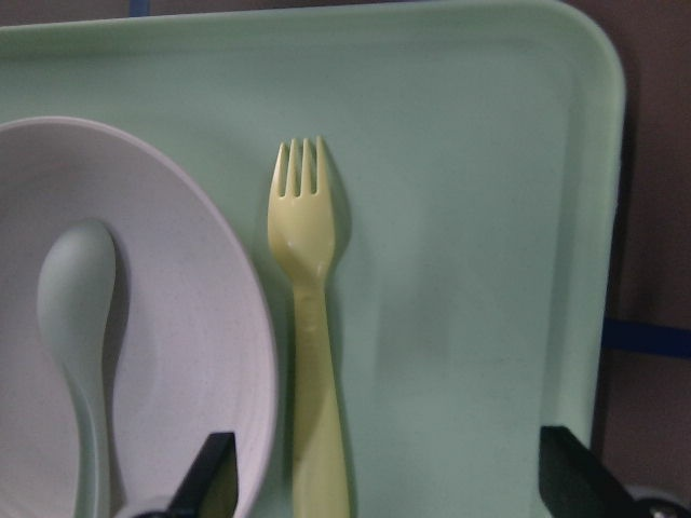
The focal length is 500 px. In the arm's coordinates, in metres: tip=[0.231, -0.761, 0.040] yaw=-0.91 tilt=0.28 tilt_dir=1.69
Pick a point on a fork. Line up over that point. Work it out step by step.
Fork: pixel (300, 213)
Spot straight below the gripper: (398, 417)
Gap right in the picture ~ -0.035 m
Gap up in the picture ~ 0.078 m
Picture right, in the arm's axes = (cos(yaw), sin(yaw)) = (cos(-0.91), sin(-0.91)) = (0.614, -0.790)
Picture up, in the arm's axes = (-sin(yaw), cos(yaw)) = (0.790, 0.614)
Move = gap right * picture right + gap up * picture up = -0.035 * (0.614, -0.790) + 0.078 * (0.790, 0.614) = (0.040, 0.076) m
New position = tip + move = (0.231, -0.761) + (0.040, 0.076) = (0.271, -0.685) m
Distance to move = sqrt(0.040**2 + 0.076**2) = 0.086 m
Lined up already (within 0.02 m)? 0.086 >= 0.02, so no
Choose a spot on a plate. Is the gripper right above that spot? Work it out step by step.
Plate: pixel (190, 353)
Spot straight below the gripper: (398, 417)
Gap right in the picture ~ -0.083 m
Gap up in the picture ~ 0.023 m
Picture right, in the arm's axes = (cos(yaw), sin(yaw)) = (cos(-0.91), sin(-0.91)) = (0.614, -0.790)
Picture up, in the arm's axes = (-sin(yaw), cos(yaw)) = (0.790, 0.614)
Move = gap right * picture right + gap up * picture up = -0.083 * (0.614, -0.790) + 0.023 * (0.790, 0.614) = (-0.033, 0.080) m
New position = tip + move = (0.231, -0.761) + (-0.033, 0.080) = (0.198, -0.681) m
Distance to move = sqrt((-0.033)**2 + 0.080**2) = 0.087 m
Lined up (within 0.02 m)? 0.087 >= 0.02, so no
